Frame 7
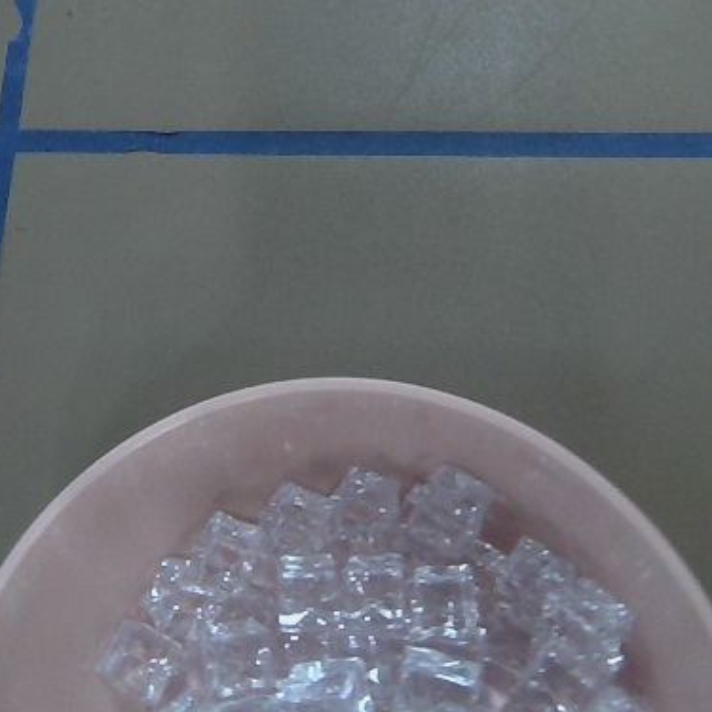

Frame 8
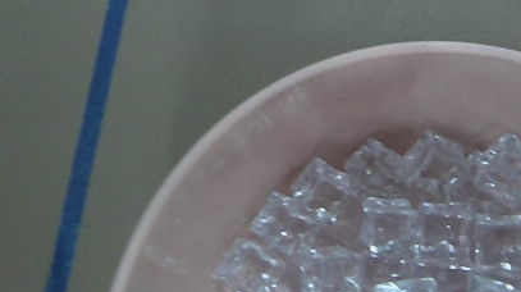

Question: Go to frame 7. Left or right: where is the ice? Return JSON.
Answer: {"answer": "left"}

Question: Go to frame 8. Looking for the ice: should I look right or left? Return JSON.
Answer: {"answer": "right"}

